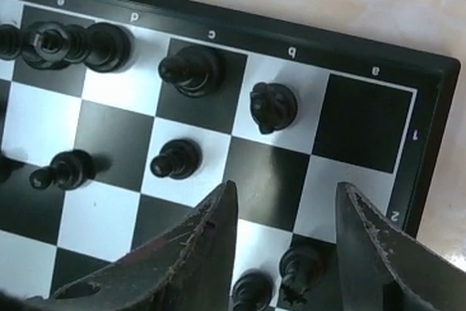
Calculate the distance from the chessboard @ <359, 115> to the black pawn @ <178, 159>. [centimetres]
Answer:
6.9
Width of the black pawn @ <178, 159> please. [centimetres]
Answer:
1.5
